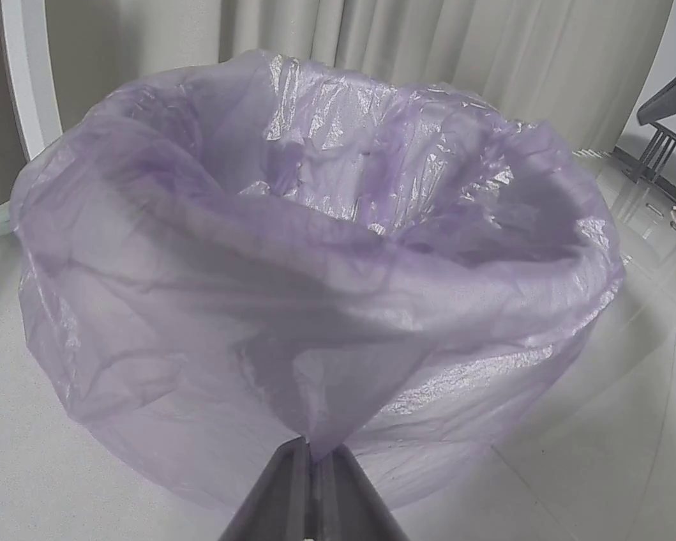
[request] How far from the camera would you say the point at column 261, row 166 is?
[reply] 22.7 cm.
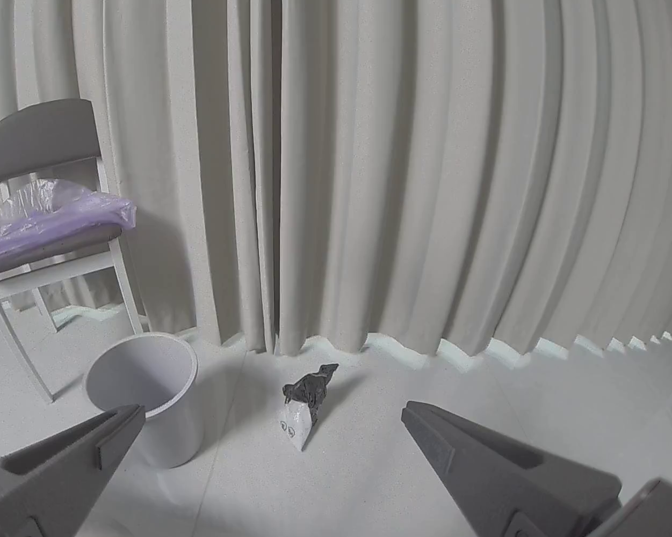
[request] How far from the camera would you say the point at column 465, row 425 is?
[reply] 7.6 cm.
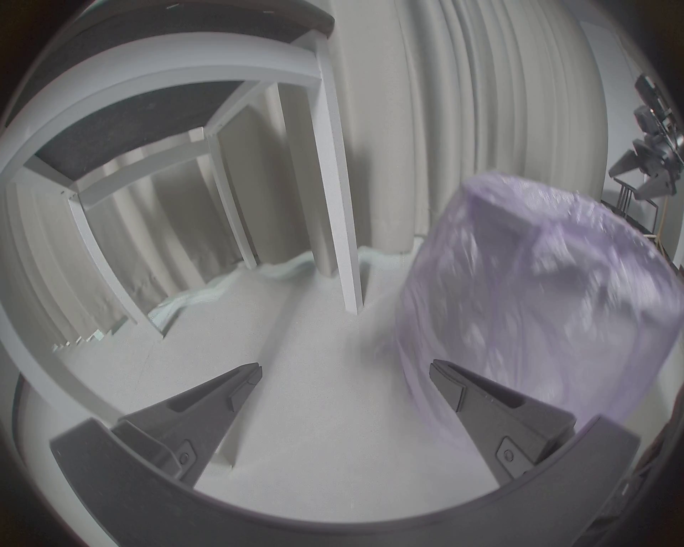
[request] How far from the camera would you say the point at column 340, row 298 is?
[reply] 38.2 cm.
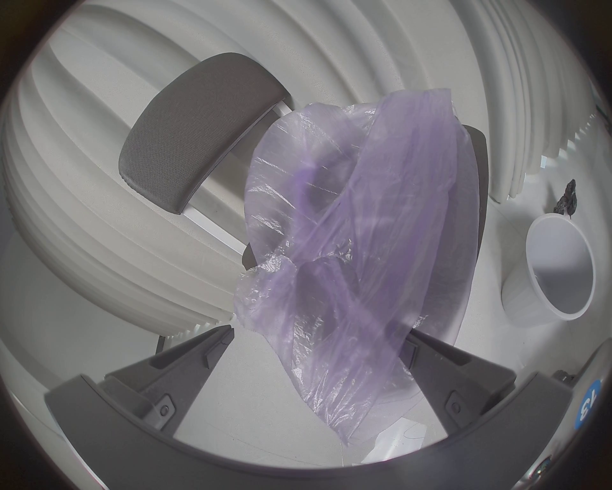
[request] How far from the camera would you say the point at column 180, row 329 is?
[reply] 120.4 cm.
